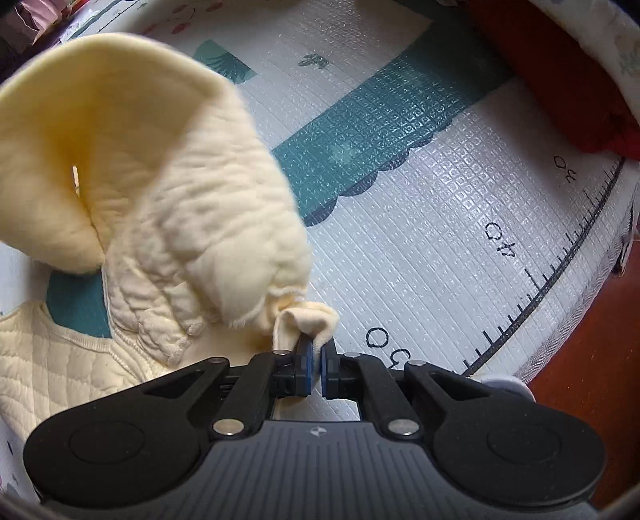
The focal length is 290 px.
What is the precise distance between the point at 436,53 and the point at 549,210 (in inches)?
6.34

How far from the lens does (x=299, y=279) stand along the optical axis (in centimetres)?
13.9

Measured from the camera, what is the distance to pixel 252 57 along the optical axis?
0.700ft

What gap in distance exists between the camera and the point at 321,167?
0.597 feet

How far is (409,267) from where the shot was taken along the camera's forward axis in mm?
162

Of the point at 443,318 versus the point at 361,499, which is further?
the point at 443,318

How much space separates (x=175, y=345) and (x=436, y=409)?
126 mm

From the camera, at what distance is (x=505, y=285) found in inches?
5.95

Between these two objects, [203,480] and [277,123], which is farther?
[277,123]

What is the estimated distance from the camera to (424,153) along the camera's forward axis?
17.5 cm

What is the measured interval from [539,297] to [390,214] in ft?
0.360

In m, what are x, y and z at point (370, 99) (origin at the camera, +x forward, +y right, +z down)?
(0.188, 0.040, -0.123)

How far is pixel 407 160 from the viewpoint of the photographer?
175 mm

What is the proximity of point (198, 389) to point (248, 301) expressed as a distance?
2.50 inches

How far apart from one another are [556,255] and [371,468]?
18.7 cm

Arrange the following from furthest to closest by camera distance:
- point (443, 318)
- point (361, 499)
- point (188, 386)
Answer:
point (443, 318) > point (188, 386) > point (361, 499)

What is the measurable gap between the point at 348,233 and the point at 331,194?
28mm

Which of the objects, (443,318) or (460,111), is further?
(460,111)

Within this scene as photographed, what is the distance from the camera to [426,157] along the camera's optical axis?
17.4 centimetres

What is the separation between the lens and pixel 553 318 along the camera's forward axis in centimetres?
14.1

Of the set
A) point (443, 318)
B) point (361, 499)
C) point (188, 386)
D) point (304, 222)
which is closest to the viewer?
point (361, 499)

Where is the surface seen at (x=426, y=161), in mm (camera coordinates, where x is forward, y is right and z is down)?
(174, 71, -70)

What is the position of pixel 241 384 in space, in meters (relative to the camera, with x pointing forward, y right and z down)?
(0.074, -0.020, 0.031)
